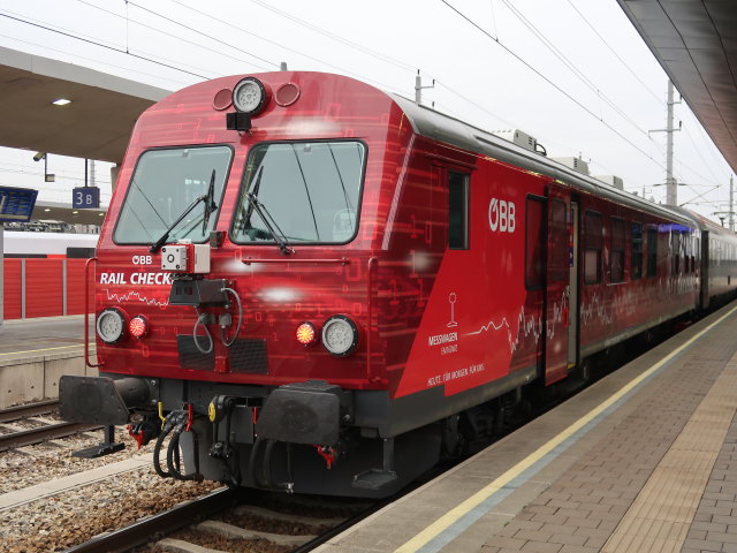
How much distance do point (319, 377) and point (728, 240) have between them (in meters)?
28.7

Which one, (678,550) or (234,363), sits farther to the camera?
(234,363)

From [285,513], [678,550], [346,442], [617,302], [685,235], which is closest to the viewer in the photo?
[678,550]

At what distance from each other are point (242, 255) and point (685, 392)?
6.55 metres

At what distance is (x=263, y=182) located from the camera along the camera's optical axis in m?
5.62

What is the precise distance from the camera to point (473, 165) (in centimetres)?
630

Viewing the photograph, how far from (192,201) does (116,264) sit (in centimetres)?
76

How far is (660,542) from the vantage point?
175 inches

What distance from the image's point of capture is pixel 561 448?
6648 mm

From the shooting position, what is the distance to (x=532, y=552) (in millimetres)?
4305

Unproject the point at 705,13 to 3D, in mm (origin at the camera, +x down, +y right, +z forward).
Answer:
(-4357, 5577, 13016)

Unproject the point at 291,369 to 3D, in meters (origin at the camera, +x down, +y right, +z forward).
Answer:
(0.63, -0.52, 5.32)

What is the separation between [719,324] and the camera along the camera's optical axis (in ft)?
65.6

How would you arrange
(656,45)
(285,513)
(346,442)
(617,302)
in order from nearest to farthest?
(346,442), (285,513), (617,302), (656,45)

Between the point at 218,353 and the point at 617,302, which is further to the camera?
the point at 617,302

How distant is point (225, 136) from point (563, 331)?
4746 mm

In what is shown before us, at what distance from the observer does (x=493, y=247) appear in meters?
6.70

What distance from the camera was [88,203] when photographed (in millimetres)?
21906

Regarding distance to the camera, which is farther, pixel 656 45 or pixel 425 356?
pixel 656 45

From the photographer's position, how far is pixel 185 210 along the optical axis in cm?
582

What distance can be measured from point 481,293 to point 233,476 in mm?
2445

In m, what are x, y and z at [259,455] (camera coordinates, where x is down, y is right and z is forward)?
(1.30, -0.79, 5.72)

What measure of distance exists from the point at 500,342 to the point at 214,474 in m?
2.67
